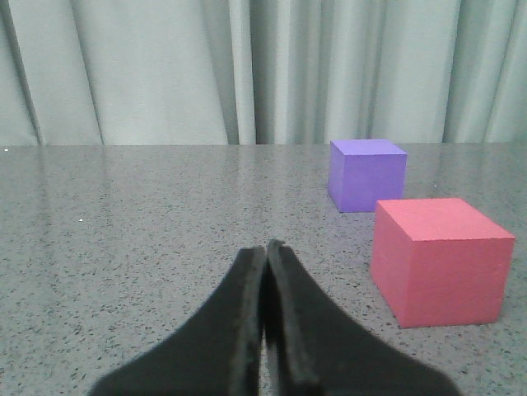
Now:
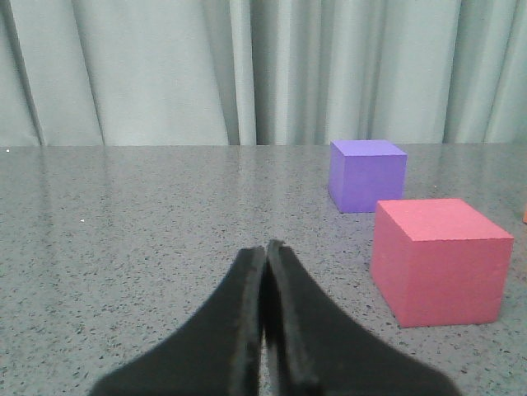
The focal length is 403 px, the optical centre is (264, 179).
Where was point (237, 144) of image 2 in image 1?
[236, 144]
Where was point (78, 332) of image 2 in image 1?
[76, 332]
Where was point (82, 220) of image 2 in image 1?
[81, 220]
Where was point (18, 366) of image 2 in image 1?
[15, 367]
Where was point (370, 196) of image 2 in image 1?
[370, 196]
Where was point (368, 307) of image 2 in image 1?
[368, 307]
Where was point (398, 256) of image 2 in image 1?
[398, 255]
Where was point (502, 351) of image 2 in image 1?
[503, 351]
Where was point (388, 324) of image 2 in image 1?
[388, 324]
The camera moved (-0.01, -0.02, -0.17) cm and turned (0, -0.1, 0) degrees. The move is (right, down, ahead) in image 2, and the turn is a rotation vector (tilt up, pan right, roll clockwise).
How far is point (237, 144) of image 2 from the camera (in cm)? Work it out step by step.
Same point in image 1: (236, 144)
Lens distortion: small
With the camera's turn undone = (236, 144) rotated by (0, 0.1, 0) degrees = (237, 144)
Shift in x = 237 − 237 = 0 px, too small to triangulate
Depth ≈ 68.1 cm
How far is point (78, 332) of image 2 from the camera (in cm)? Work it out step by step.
Same point in image 1: (76, 332)
Lens distortion: small
With the camera's turn undone = (76, 332) rotated by (0, 0.1, 0) degrees = (77, 332)
Shift in x = 77 − 78 = -1 px, too small to triangulate
Depth ≈ 24.2 cm
